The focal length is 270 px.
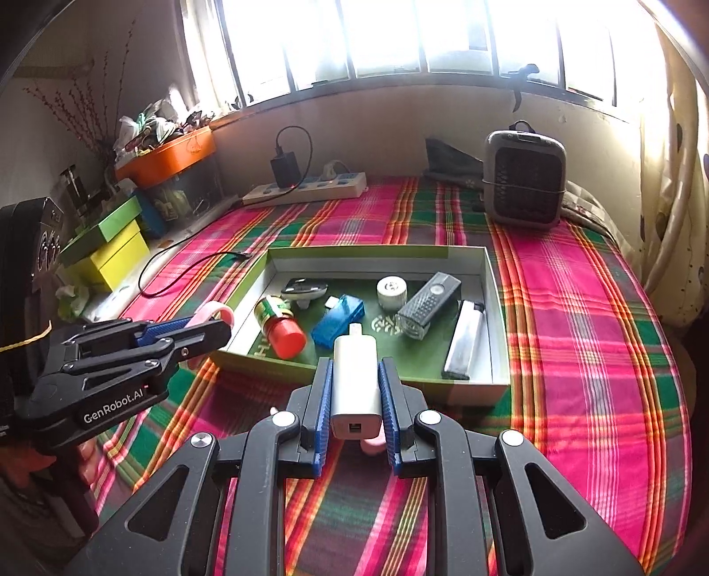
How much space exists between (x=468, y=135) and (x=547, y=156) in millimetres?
218

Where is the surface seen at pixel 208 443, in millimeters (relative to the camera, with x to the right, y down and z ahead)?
(-41, 42, 62)

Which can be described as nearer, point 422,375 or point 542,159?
point 422,375

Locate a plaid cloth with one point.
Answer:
[597, 354]

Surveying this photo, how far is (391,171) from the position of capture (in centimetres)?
51.7

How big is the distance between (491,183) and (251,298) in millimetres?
325

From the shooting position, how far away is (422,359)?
0.205 m

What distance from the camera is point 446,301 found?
0.219 metres

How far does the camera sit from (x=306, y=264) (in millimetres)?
306

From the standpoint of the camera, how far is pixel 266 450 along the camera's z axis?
0.063m

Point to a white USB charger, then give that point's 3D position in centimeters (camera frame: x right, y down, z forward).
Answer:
(355, 380), at (0.1, 3.3, 10.4)

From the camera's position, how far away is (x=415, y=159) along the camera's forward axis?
482mm

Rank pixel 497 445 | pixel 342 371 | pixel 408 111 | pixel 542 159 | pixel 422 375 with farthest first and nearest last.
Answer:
pixel 408 111 > pixel 542 159 > pixel 422 375 > pixel 342 371 > pixel 497 445

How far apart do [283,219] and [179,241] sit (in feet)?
0.853

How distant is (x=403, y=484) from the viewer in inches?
5.49

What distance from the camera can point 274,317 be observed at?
0.720ft

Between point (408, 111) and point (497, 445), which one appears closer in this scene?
point (497, 445)

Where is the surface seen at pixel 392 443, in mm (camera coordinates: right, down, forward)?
(12, 44, 74)

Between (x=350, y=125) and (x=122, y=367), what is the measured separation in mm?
545

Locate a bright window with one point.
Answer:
(421, 35)

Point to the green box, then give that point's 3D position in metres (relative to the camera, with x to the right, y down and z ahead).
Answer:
(496, 385), at (0.087, 0.054, 0.144)
